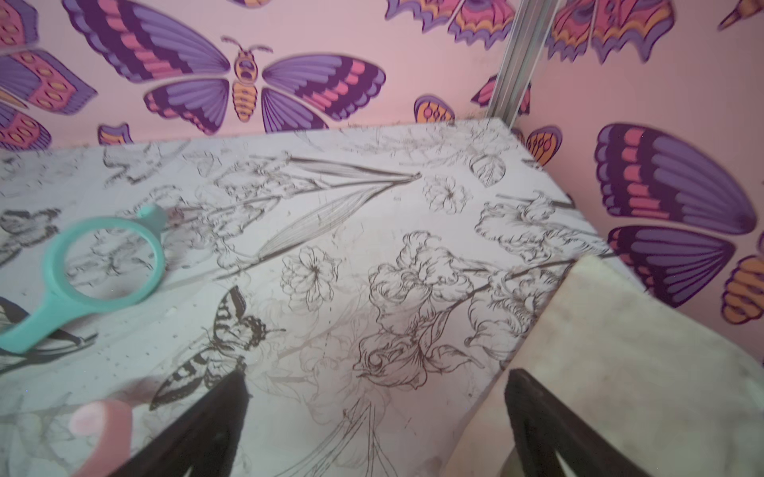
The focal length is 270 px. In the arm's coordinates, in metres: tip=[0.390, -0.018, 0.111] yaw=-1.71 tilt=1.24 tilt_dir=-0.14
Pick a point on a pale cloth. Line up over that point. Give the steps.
Pale cloth: at (620, 351)
Spot straight below the gripper: (376, 442)
Error right in the picture ≈ 0.177 m
Error up in the picture ≈ 0.051 m
Picture right, in the arm's axes = (cos(yaw), sin(yaw)) = (cos(-1.71), sin(-1.71)) = (-0.139, -0.990)
Picture up, in the arm's axes = (-sin(yaw), cos(yaw)) = (0.990, -0.139)
Move = error right × picture right + error up × picture up = 0.177 × (-0.139, -0.990) + 0.051 × (0.990, -0.139) = (0.026, -0.182) m
New position = tip + move = (0.390, -0.018) + (0.026, -0.182) = (0.416, -0.200) m
Distance to move = √(0.026² + (-0.182)²) = 0.184 m
Lined up before the move (within 0.02 m)? 0.184 ≥ 0.02, so no
